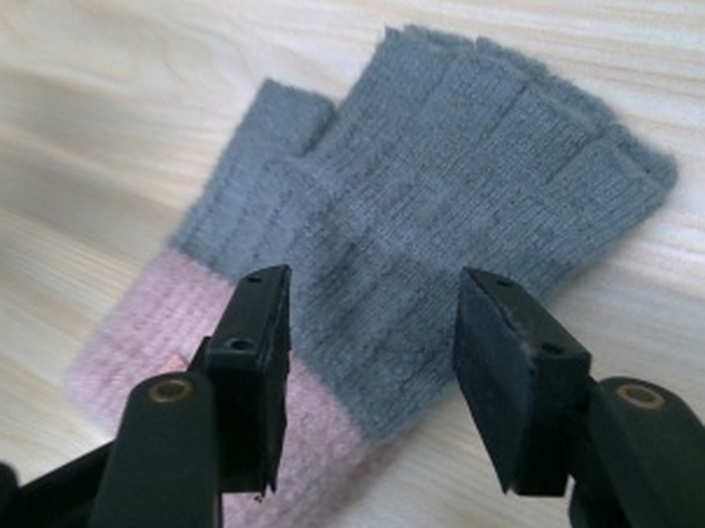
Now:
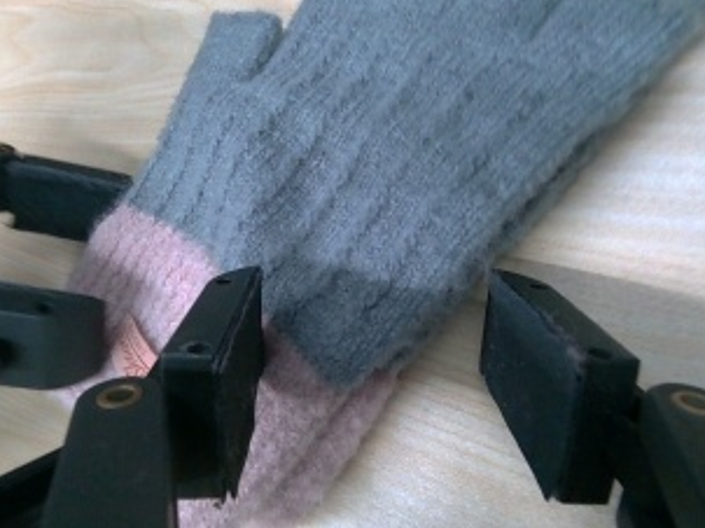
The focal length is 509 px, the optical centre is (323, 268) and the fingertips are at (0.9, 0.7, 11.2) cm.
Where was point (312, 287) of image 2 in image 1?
[357, 357]
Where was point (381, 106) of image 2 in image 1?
[424, 212]
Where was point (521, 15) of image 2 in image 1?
[542, 162]
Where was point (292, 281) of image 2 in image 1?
[340, 349]
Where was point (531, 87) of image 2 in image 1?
[545, 224]
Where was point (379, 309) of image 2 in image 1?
[412, 383]
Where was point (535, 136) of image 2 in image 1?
[545, 265]
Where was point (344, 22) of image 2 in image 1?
[393, 124]
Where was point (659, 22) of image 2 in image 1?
[641, 196]
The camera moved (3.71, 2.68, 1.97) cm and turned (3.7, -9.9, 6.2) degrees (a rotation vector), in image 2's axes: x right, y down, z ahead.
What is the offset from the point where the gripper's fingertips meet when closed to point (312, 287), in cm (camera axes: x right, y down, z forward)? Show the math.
In image 1: (357, 357)
Lens distortion: small
With the camera's turn undone = (357, 357) rotated by (-3.7, 9.9, -6.2) degrees = (460, 385)
Shift in x = 460 - 312 = 148 px
Pixels from centre = 460 - 323 = 137 px
Depth = (focal length * move right - pixels from centre * move ahead) / shift = (509 * 3.71 - 137 * 1.97) / 148 = (1888.39 - 269.89) / 148 = 1618.5 / 148 = 10.9 cm
Right of the camera = (x - centre x) * depth / focal length = (312 - 323) * 10.9 / 509 = -0.2 cm
Down from the camera = (y - centre y) * depth / focal length = (287 - 268) * 10.9 / 509 = 0.4 cm
Offset = (right, down, depth) - fingertips = (-0.2, 0.4, 10.9) - (0.9, 0.7, 11.2) = (-1.1, -0.3, -0.3) cm
Would closing now pinch that exact spot? yes
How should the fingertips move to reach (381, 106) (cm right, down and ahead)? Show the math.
In image 1: (424, 212)
Lens distortion: small
With the camera's turn undone = (424, 212) rotated by (-3.7, 9.9, -6.2) degrees = (513, 227)
Shift in x = 513 - 381 = 132 px
Pixels from centre = 513 - 323 = 190 px
Depth = (focal length * move right - pixels from centre * move ahead) / shift = (509 * 3.71 - 190 * 1.97) / 132 = (1888.39 - 374.3) / 132 = 1514.09 / 132 = 11.5 cm
Right of the camera = (x - centre x) * depth / focal length = (381 - 323) * 11.5 / 509 = 1.3 cm
Down from the camera = (y - centre y) * depth / focal length = (106 - 268) * 11.5 / 509 = -3.7 cm
Offset = (right, down, depth) - fingertips = (1.3, -3.7, 11.5) - (0.9, 0.7, 11.2) = (0.4, -4.4, 0.3) cm
Would closing now pinch that exact spot? no
